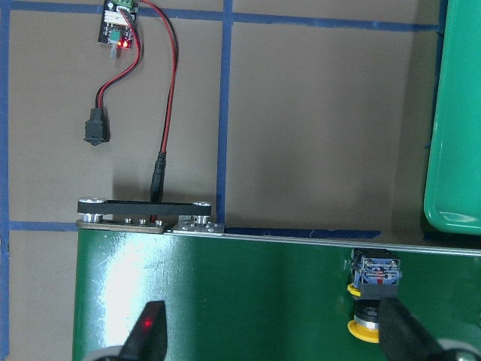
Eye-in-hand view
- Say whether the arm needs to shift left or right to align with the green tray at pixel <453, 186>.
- right
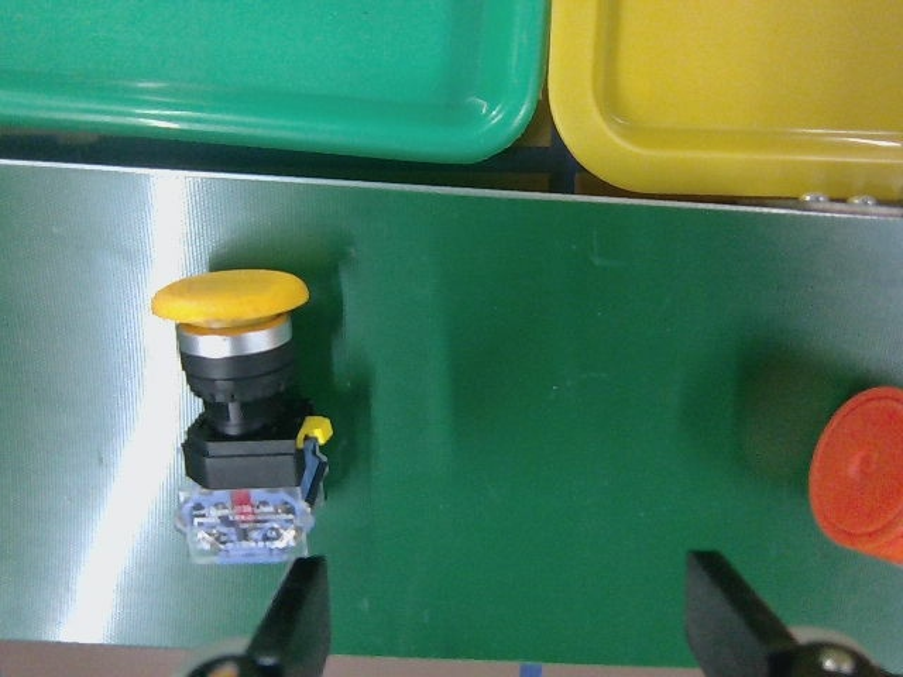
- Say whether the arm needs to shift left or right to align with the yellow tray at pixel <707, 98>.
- right
